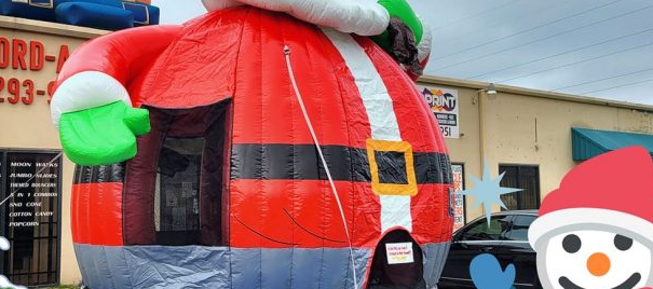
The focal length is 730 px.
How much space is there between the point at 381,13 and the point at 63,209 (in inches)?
275

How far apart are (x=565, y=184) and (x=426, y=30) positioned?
12.2 feet

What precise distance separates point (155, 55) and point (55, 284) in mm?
6477

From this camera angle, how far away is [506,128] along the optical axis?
60.5 feet

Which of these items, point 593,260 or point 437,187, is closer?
point 593,260

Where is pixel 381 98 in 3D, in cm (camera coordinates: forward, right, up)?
(584, 43, 37)

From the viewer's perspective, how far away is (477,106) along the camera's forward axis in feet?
58.9

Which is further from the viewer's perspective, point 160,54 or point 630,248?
point 160,54

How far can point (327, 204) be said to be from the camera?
5.23m

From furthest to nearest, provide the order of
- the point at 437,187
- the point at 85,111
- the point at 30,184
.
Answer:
the point at 30,184 > the point at 437,187 > the point at 85,111

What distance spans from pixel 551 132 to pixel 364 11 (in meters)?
14.6

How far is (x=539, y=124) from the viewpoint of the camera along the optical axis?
1917cm

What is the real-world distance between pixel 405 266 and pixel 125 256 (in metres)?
2.10

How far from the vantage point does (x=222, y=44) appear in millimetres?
5639

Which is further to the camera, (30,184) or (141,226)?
(30,184)

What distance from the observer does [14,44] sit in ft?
34.2

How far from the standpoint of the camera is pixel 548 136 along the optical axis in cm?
1940

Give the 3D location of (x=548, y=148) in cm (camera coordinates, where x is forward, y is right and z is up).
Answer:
(1939, 572, -9)

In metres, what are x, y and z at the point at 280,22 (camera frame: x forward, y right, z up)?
(5.80, -0.37, 0.98)

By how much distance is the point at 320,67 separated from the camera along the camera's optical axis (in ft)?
18.4

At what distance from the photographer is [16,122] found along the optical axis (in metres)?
10.5

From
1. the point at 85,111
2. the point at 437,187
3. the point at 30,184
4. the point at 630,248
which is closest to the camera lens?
the point at 630,248

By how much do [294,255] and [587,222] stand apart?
2237 millimetres
